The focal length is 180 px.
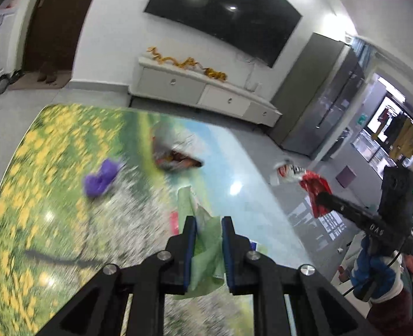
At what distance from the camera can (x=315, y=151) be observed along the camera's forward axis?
2.646 meters

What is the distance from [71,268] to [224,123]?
77.54 inches

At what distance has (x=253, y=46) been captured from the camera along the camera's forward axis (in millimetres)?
1563

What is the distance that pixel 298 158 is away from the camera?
2354 mm

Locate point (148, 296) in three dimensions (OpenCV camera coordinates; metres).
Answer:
(-0.021, 0.045, 0.049)

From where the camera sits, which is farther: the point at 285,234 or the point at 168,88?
the point at 168,88

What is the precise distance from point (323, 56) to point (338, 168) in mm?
2715

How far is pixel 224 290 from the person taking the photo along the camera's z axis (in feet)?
0.674

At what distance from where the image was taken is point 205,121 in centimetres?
177.7

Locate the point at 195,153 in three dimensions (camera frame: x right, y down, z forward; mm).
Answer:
(-27, -32, 414)

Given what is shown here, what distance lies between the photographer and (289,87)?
2047mm

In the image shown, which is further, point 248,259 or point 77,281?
point 77,281

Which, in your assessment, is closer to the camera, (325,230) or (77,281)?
(77,281)

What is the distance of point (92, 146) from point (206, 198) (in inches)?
9.48

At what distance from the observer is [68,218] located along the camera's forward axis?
7.21 inches

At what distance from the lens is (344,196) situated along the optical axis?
7.662ft

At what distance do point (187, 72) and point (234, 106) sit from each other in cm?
65.5
